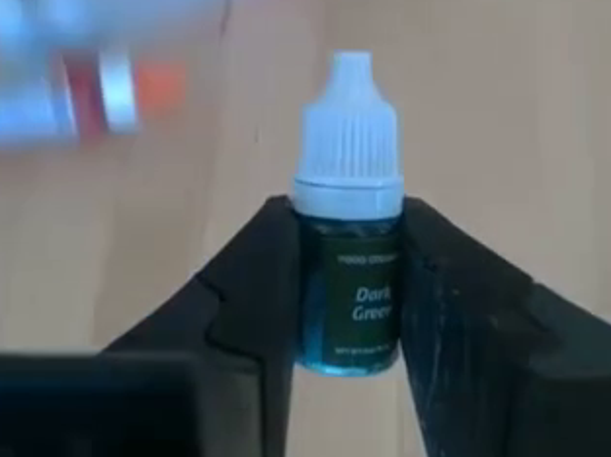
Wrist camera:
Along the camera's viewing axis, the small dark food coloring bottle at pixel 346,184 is 95 mm out.
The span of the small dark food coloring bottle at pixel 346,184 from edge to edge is 15 mm.
